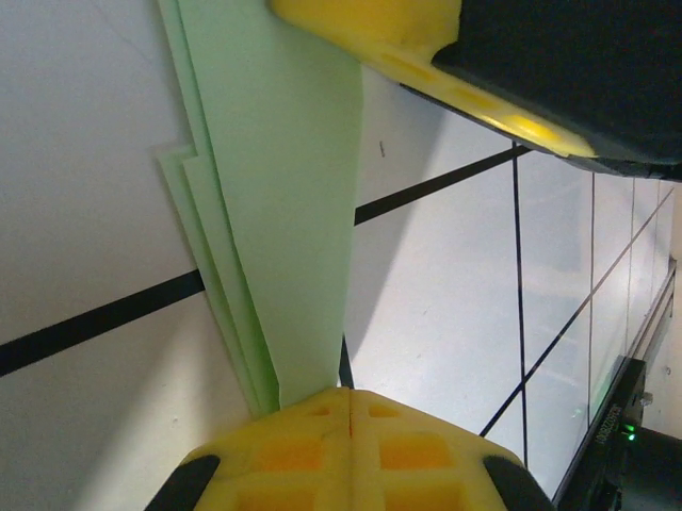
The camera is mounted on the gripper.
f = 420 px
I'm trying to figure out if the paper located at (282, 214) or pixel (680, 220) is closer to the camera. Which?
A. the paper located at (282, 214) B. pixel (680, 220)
A
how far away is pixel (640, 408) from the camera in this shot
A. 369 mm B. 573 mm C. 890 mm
A
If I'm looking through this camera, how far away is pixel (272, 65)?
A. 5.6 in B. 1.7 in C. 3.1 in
C
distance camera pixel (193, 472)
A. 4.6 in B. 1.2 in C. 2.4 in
C
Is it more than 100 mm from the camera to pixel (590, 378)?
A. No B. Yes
B
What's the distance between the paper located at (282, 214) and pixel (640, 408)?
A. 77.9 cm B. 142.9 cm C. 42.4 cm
C
